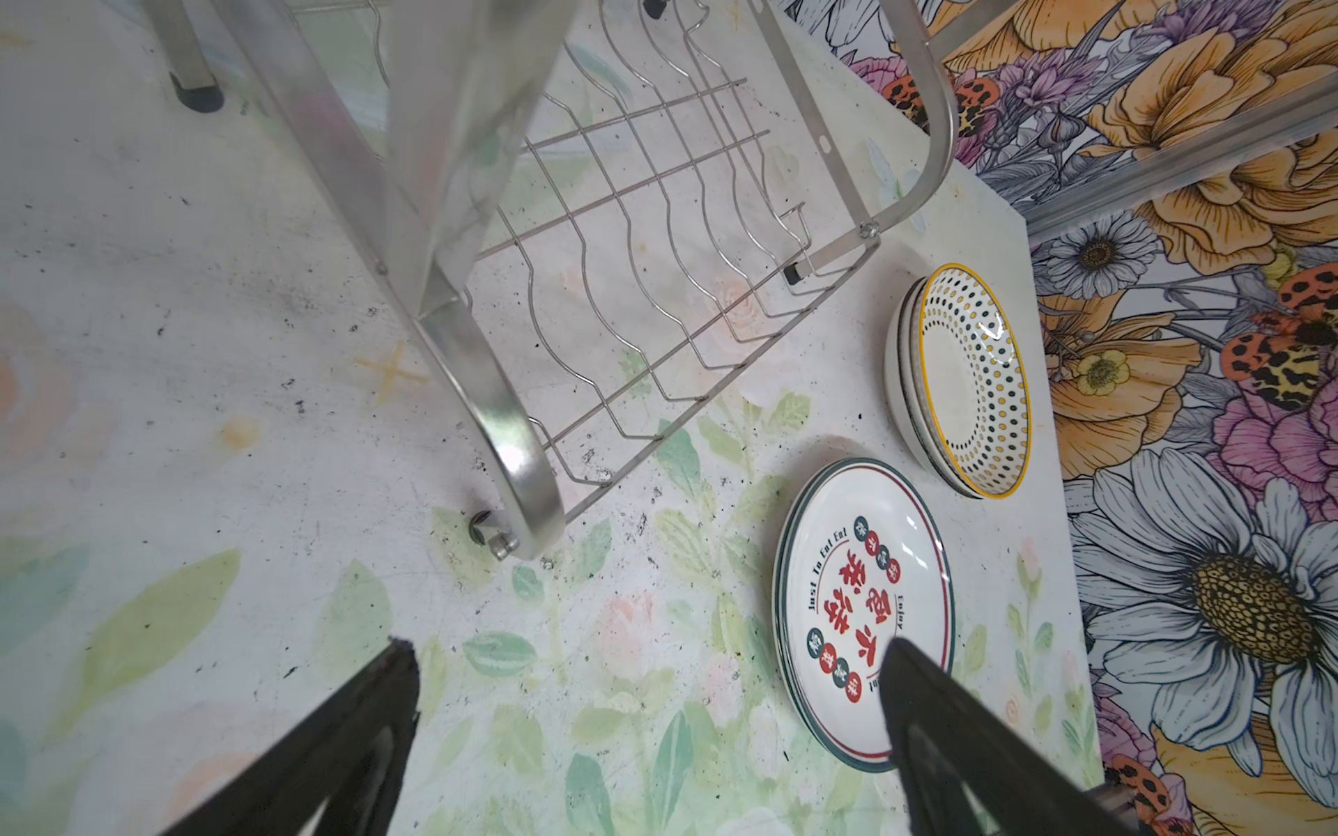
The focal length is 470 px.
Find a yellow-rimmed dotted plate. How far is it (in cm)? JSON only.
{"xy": [973, 375], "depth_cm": 48.8}
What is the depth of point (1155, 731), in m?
0.564
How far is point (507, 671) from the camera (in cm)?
23.3
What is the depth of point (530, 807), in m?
0.227
